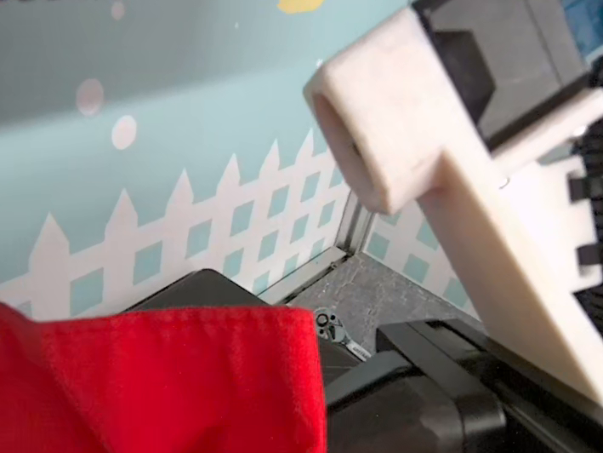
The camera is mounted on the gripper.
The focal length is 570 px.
is the spot at <443, 238> more distant from the lens than the spot at <465, 86>
Yes or no?
Yes

is the spot at <556, 303> more distant from the lens than the spot at <131, 293>
Yes or no?
No

is the spot at <400, 84> more distant from the lens than the spot at <282, 199>
Yes or no?
No

Not the pixel distance, the real one: how far is the spot at <131, 293> from the spot at <282, 199>, in centimeters? A rough figure will do.
21 centimetres

What is the depth value of the spot at <543, 26>, in centimeters? A rough figure will do.
11 centimetres

For the log: distance between the spot at <465, 86> and the spot at <443, 238>, in centimeters? A rough figure will do.
3 centimetres

Give me the direct distance from the spot at <543, 26> to the spot at <556, 303>. Answer in centimeters. A rough figure will do.
5 centimetres

